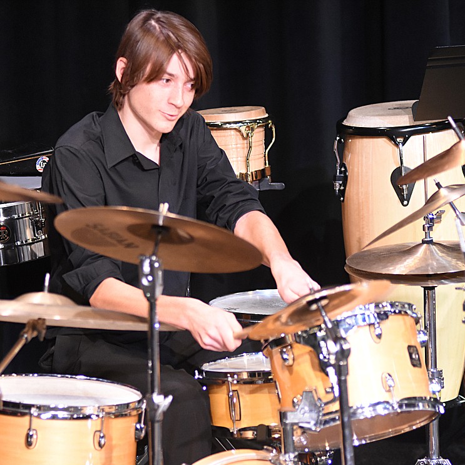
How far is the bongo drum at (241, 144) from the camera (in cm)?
640.6
